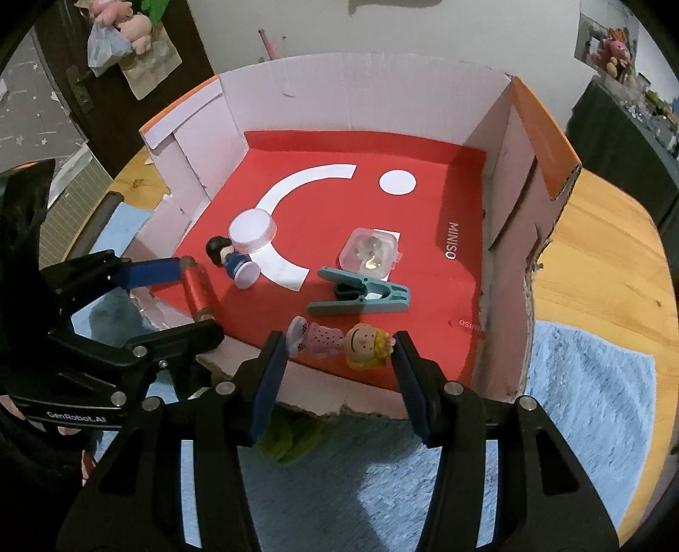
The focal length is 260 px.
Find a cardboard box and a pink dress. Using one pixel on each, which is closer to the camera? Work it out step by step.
Cardboard box: pixel (432, 98), depth ~ 17.1 cm
Pink dress: pixel (321, 342), depth ~ 12.1 cm
Depths: 12.1 < 17.1
Closer: pink dress
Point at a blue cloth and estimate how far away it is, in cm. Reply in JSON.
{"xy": [359, 491], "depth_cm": 11.1}
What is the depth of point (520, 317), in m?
0.103
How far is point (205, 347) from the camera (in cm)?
12.3
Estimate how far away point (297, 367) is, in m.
0.141
